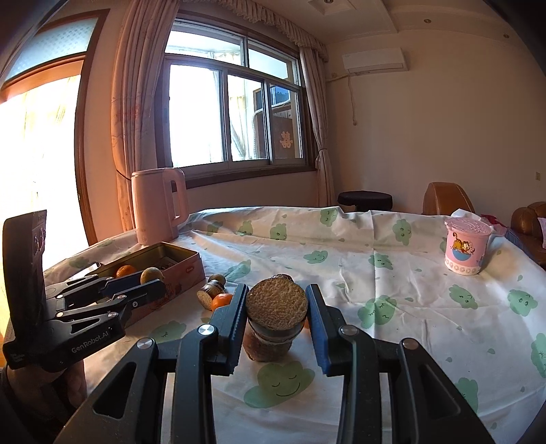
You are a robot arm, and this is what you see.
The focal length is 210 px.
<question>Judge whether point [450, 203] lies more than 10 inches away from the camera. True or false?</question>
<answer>true</answer>
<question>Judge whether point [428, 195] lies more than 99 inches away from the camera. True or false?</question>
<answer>false</answer>
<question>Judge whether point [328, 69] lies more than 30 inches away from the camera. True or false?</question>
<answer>true</answer>
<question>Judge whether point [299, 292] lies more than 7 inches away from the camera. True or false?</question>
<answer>false</answer>
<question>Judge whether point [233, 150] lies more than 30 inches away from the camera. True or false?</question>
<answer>true</answer>
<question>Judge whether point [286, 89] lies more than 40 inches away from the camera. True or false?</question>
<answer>true</answer>
